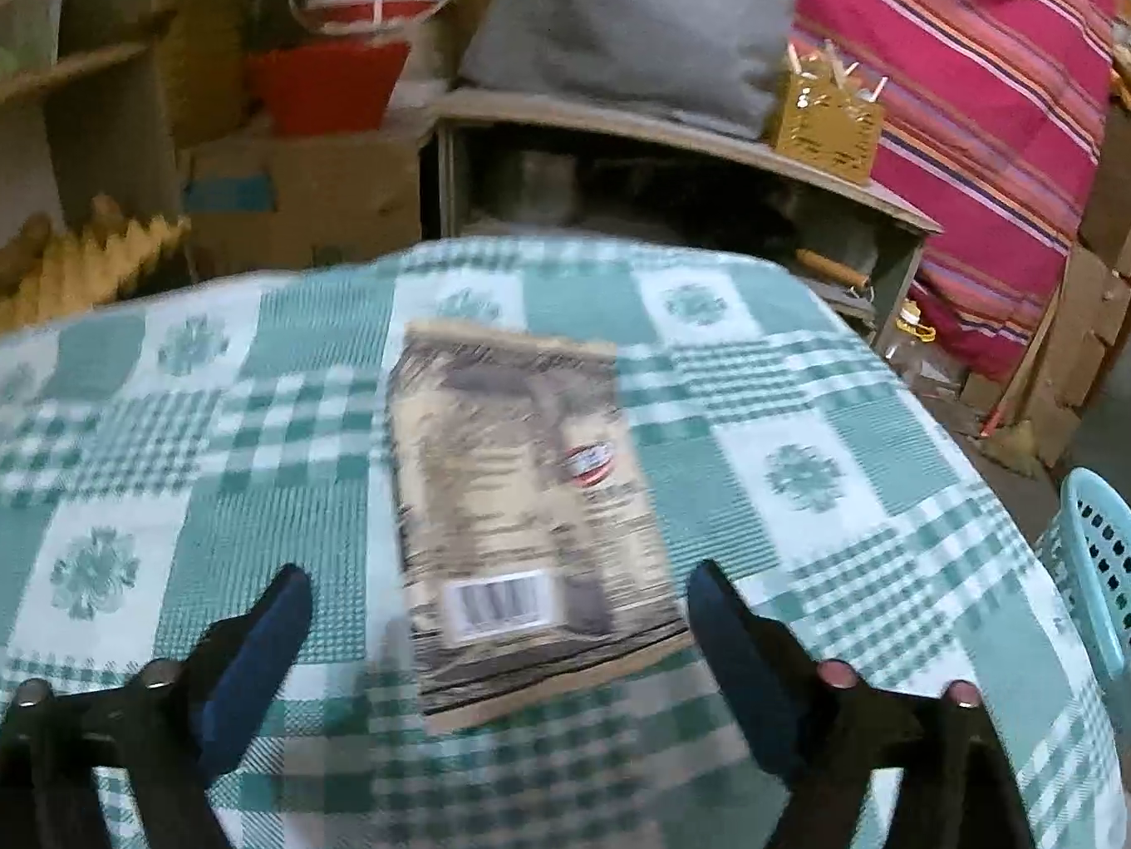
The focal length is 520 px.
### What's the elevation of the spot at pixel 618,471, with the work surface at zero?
2.5 cm

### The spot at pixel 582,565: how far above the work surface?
2.0 cm

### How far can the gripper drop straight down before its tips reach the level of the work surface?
4.0 cm

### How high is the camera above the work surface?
15.6 cm

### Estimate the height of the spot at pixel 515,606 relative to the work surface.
2.5 cm

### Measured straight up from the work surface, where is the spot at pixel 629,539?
1.6 cm

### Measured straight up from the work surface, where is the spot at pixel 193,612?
0.0 cm

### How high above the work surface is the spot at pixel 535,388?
4.6 cm

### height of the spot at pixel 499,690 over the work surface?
1.8 cm

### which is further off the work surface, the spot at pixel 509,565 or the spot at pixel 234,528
The spot at pixel 509,565

